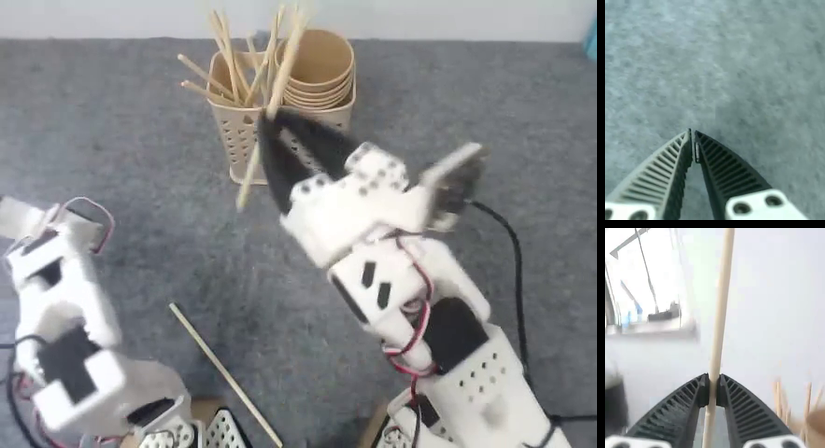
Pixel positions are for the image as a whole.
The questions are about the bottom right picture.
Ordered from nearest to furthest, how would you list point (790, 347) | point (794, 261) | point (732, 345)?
1. point (794, 261)
2. point (790, 347)
3. point (732, 345)

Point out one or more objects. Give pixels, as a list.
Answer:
- bundled sticks (808, 402)
- stick (721, 296)

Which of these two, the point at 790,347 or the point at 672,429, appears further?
the point at 790,347

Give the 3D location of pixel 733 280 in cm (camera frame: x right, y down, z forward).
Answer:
(4.8, -14.8, 52.9)

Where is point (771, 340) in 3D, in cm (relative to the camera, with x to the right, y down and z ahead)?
(14.1, 0.6, 50.7)

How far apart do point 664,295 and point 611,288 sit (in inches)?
17.14

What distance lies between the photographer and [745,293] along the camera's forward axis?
1.696ft

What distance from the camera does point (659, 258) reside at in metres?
0.756

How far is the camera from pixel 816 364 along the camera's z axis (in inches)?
17.77

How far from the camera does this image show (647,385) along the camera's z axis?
1.047 m

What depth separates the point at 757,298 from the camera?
50.1 centimetres

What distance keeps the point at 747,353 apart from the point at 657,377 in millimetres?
546

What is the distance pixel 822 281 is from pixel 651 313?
68.9cm

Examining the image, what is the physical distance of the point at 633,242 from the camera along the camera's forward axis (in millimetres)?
840

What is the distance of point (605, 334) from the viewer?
1206mm

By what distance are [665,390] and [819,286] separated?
30.42 inches

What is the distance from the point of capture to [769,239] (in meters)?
0.441

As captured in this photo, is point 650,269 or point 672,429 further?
point 650,269
